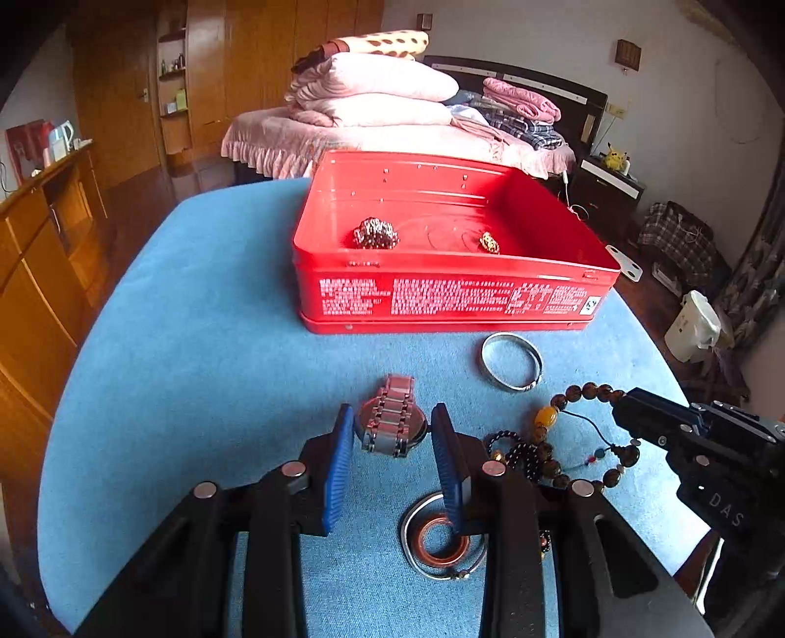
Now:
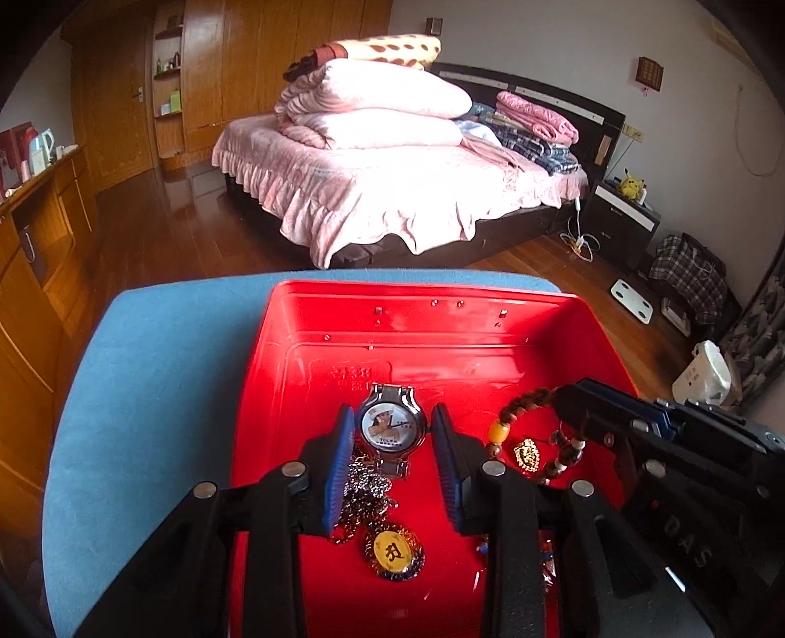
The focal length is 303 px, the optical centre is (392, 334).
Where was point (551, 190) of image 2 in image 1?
[537, 163]
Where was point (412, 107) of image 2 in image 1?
[406, 92]
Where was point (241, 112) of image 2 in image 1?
[244, 108]
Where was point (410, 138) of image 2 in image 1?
[406, 117]
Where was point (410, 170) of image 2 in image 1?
[406, 141]
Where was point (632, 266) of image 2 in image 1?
[620, 234]
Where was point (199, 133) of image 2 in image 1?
[205, 129]
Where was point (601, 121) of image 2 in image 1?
[584, 102]
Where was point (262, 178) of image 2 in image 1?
[275, 158]
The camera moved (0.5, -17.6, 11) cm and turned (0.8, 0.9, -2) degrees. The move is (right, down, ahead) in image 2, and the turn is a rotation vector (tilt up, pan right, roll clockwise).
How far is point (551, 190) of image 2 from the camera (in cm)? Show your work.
Match in image 1: (537, 163)
Lens distortion: too large to triangulate
Estimated depth ≈ 131.8 cm
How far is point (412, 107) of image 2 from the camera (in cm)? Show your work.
Match in image 1: (406, 92)
Lens distortion: too large to triangulate
Estimated depth ≈ 83.9 cm
